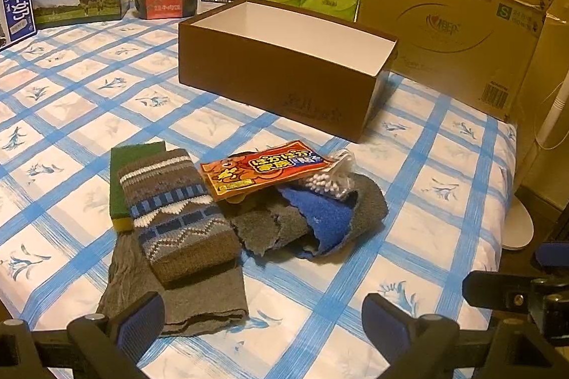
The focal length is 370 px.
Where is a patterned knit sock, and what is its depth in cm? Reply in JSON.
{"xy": [184, 233], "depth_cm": 35.9}
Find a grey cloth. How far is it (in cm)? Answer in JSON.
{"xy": [209, 301], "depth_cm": 34.0}
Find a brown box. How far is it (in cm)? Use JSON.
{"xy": [317, 71], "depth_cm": 51.5}
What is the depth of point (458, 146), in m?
0.594
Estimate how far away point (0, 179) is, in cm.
43.2
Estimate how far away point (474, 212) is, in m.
0.478
